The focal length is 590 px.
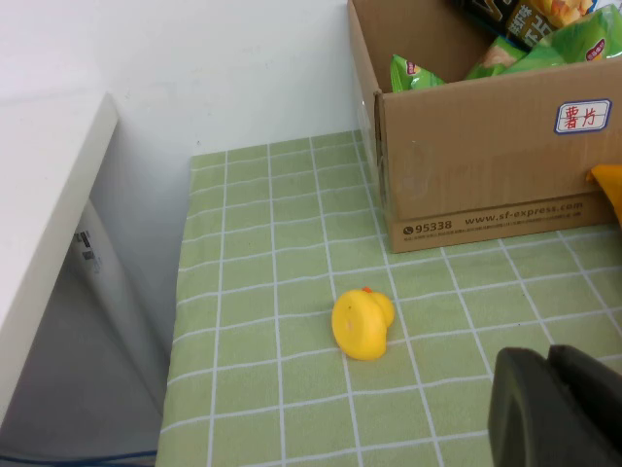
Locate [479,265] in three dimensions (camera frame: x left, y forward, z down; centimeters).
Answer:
(-13.9, 47.4, 1.9)

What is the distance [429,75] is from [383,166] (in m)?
0.116

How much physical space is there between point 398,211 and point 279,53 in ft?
0.754

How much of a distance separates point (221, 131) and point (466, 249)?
30.1 cm

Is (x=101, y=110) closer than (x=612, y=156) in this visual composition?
No

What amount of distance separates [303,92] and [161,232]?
252 mm

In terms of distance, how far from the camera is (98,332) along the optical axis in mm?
772

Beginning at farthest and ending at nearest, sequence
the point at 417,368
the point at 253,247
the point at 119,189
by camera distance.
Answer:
the point at 119,189
the point at 253,247
the point at 417,368

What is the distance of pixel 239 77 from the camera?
0.602 meters

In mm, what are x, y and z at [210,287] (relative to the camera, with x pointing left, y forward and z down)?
(82, 499, 39)

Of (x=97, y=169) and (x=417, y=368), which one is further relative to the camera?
(x=97, y=169)

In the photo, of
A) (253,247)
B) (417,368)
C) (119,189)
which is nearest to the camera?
(417,368)

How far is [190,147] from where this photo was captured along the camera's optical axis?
2.141 ft

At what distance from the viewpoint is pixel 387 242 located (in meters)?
0.508

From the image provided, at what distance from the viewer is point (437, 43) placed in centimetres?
57.5

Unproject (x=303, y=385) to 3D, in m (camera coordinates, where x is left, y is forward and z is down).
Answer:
(0.003, 0.411, 0.101)

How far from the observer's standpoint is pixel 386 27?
56.3cm

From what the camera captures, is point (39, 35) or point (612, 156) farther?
point (39, 35)

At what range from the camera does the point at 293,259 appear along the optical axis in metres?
0.510

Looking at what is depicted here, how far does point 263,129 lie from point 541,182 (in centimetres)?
30.6

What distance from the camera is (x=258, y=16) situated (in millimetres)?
563

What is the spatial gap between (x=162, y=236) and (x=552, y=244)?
1.489 feet

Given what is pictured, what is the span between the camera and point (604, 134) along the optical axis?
425mm
